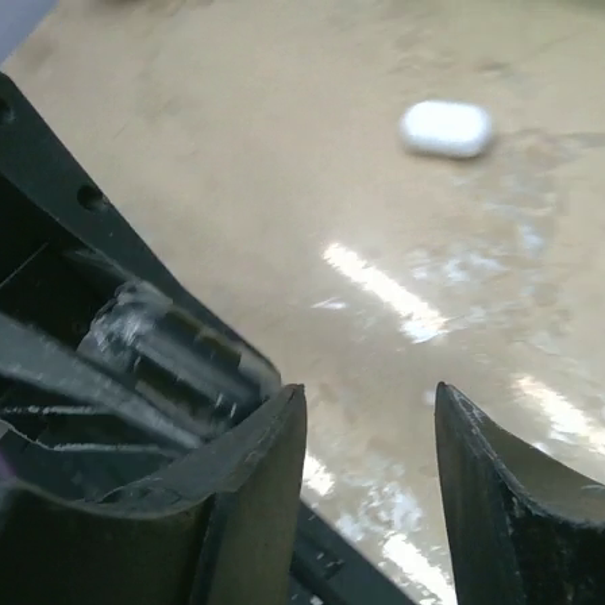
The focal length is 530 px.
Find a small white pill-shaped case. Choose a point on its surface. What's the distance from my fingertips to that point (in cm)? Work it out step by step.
Where the fingertips would meet: pixel (367, 396), depth ≈ 14.9 cm
Small white pill-shaped case: pixel (444, 127), depth ≈ 38.7 cm
Forward = object depth - fingertip depth = 38.7 - 14.9 = 23.8 cm
Right of the fingertips ≈ 5.4 cm
Down from the fingertips ≈ -16.8 cm
Straight-line distance = sqrt(forward^2 + right^2 + down^2) = sqrt(23.8^2 + 5.4^2 + (-16.8)^2) = 29.6 cm
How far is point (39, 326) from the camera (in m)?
0.178
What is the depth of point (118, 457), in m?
0.395
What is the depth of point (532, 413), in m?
0.341
